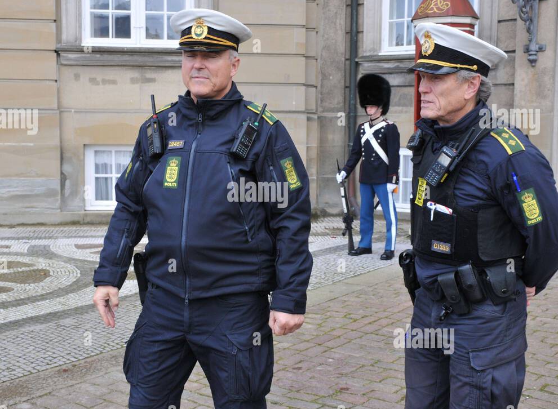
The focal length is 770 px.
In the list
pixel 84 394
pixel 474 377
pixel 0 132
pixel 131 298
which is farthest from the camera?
pixel 0 132

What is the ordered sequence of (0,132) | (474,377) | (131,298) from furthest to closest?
(0,132)
(131,298)
(474,377)

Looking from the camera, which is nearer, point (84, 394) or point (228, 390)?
point (228, 390)

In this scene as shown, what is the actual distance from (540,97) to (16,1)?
823 centimetres

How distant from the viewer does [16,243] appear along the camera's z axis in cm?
1077

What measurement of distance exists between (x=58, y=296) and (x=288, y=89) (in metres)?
6.44

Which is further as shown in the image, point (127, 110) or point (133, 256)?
point (127, 110)

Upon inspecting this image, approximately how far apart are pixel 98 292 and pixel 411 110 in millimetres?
10156

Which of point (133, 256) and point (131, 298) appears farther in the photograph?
point (131, 298)

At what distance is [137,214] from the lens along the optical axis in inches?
140

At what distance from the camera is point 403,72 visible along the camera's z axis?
12984 mm

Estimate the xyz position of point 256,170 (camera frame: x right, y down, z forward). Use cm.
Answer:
(-10, -15, 336)

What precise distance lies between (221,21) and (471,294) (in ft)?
5.27

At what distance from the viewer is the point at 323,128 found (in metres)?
13.7

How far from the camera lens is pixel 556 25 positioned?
10.9 metres

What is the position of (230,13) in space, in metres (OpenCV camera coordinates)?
(-0.80, -3.16, 12.77)

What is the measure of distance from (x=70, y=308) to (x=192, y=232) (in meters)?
4.37

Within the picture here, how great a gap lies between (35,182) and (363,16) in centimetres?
627

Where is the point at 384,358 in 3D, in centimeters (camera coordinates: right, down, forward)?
(80, 117, 583)

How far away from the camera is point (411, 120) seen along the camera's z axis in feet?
42.4

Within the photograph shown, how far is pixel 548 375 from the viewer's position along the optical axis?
5.42m

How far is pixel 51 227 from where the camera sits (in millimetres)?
12350

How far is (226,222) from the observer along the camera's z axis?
3.28 m
